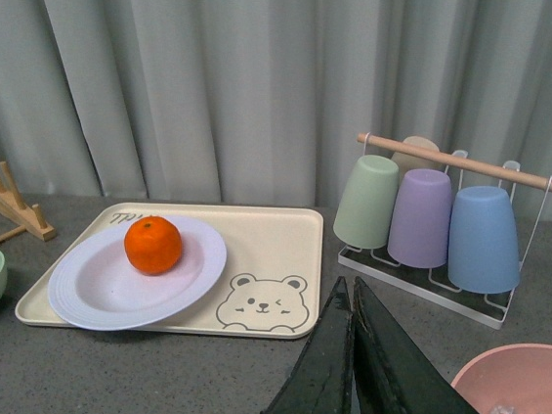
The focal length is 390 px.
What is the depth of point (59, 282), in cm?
49.5
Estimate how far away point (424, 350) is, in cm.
44.1
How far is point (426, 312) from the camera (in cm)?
49.1
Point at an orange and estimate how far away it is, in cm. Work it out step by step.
Location: (153, 244)
Opposite edges: (140, 220), (166, 271)
Size in pixels = sqrt((166 - 140)**2 + (271 - 220)**2) = 57 px
Actual size ~ 7.8 cm
Distance = focal length * actual size / size in pixels = 390 * 7.8 / 57 = 53.4 cm
